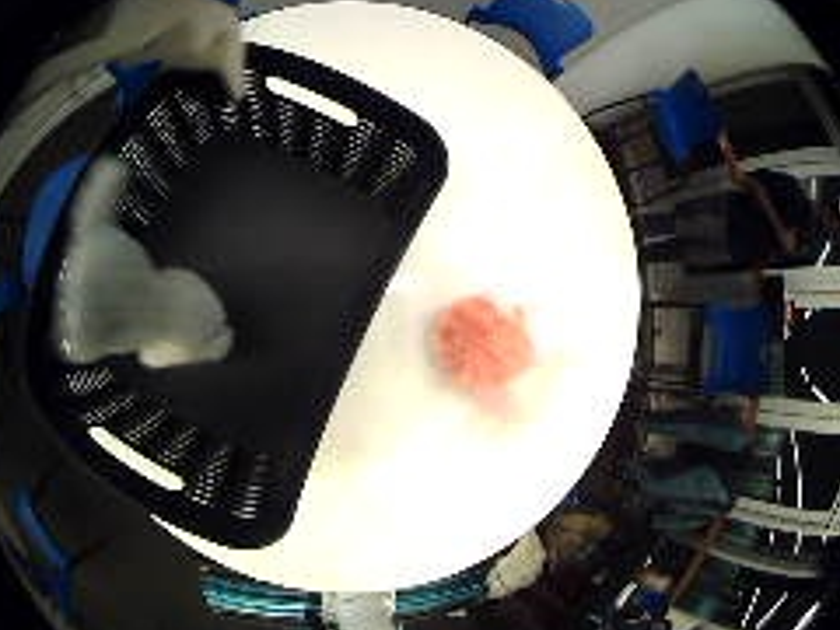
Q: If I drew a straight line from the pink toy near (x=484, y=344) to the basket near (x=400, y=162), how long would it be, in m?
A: I get 0.197 meters.
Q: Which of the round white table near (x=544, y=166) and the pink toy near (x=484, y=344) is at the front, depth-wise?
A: Pretty sure it's the pink toy.
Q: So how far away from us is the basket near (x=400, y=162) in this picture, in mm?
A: 224 millimeters.
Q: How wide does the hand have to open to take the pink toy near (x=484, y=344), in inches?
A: Something like 4.4 inches.
